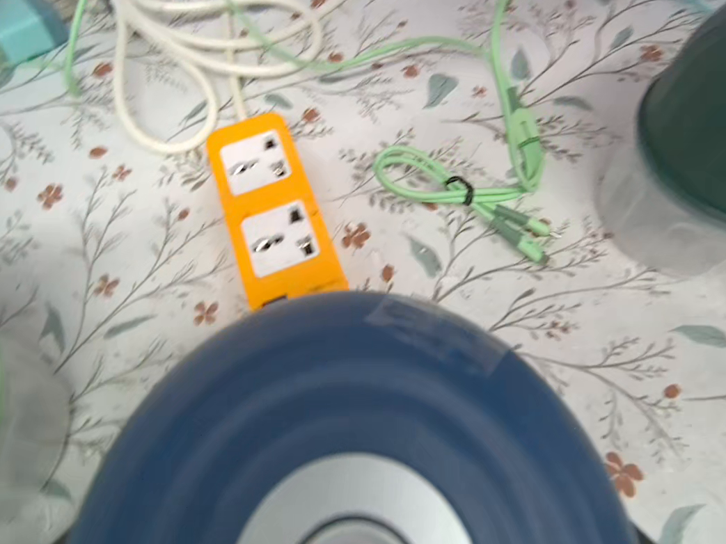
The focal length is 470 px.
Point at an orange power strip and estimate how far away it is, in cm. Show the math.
Pixel: (285, 250)
Edge pixels: (227, 226), (314, 198)
Size in the image = sqrt((314 - 227)**2 + (226 - 198)**2) = 91 px
Real size ~ 4.7 cm
Depth = focal length * real size / size in the image = 470 * 4.7 / 91 = 24.3 cm
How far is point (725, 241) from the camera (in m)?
0.211
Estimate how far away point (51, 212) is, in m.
0.288
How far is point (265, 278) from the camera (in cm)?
22.6
